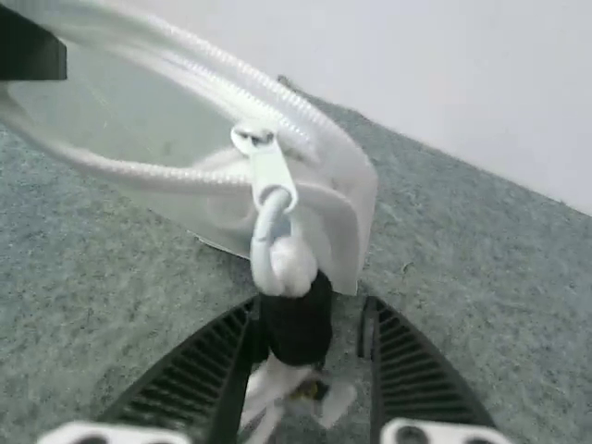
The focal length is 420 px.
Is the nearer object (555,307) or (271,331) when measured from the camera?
(271,331)

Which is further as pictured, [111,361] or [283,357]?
[111,361]

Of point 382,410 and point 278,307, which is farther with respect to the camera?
point 278,307

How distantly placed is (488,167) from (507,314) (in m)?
0.155

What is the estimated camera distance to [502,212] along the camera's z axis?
0.342 m

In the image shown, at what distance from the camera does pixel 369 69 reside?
0.398 meters

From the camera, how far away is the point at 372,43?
15.14 inches

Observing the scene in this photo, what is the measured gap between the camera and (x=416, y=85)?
14.97 inches

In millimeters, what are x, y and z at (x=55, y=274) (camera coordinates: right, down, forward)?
(-162, 34, 273)

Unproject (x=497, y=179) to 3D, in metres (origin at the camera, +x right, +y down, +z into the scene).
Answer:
(0.172, -0.038, 0.374)

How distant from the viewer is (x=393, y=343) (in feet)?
0.347

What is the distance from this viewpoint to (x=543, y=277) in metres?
0.297

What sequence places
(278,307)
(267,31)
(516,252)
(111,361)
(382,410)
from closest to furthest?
(382,410), (278,307), (111,361), (516,252), (267,31)

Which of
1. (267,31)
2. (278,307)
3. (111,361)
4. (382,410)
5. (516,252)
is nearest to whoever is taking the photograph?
(382,410)

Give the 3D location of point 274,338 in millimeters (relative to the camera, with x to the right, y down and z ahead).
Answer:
(-8, 33, 118)

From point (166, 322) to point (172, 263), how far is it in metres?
0.045

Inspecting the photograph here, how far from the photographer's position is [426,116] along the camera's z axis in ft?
1.270

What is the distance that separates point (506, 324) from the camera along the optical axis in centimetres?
26.7

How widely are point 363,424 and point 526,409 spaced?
9.2 centimetres

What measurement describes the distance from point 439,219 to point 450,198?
0.099ft

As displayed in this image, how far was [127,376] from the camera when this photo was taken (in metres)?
0.230

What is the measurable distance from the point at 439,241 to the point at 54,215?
287 mm

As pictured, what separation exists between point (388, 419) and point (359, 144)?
0.334 metres
